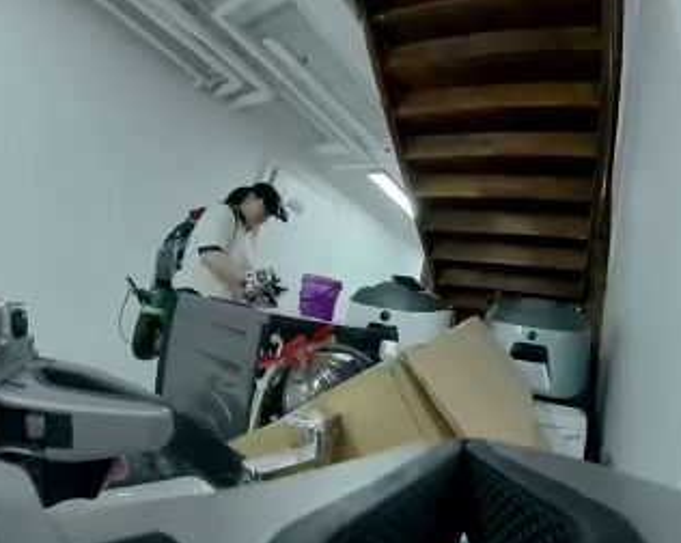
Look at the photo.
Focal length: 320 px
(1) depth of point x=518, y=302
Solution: 4.3ft
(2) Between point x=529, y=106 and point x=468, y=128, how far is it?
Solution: 1.4ft
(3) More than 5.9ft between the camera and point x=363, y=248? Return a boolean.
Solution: true
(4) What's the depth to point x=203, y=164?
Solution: 8.2ft
